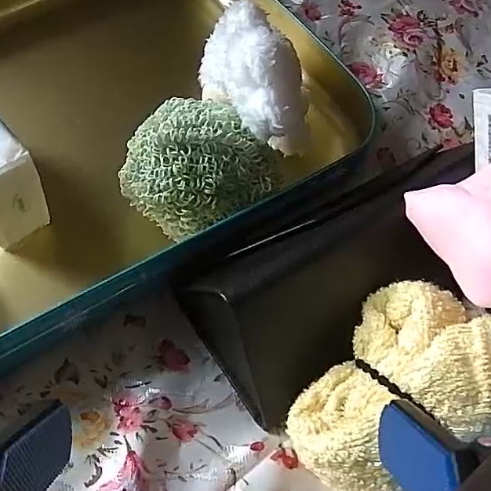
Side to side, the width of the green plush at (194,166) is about 0.055 m.
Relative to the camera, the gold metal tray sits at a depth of 0.315 m.
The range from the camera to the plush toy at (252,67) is 0.217 m.
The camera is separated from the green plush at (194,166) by 0.233 m.
